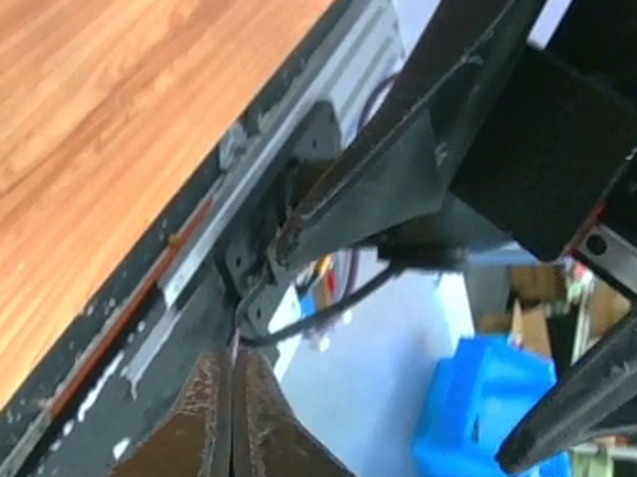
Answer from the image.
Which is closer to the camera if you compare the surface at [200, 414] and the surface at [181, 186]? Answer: The surface at [200, 414].
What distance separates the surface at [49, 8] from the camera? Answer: 13.9 in.
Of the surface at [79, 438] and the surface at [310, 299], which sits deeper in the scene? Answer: The surface at [310, 299].
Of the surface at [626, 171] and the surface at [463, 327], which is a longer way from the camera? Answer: The surface at [463, 327].
